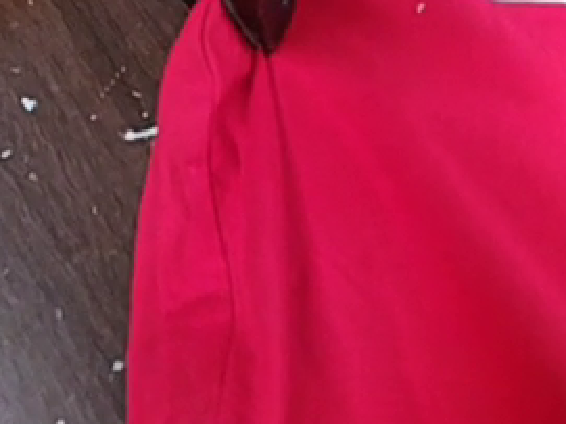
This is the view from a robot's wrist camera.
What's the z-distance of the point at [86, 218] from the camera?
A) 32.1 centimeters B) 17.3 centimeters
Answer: B
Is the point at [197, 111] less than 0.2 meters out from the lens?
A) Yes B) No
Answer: A
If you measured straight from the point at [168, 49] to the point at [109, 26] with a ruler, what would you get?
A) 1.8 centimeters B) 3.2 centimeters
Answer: A
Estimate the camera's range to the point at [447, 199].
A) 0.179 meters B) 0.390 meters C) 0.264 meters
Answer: A
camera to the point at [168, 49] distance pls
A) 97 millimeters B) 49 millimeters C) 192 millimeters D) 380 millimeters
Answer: C
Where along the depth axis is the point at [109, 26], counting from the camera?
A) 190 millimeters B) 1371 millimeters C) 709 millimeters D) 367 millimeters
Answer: A
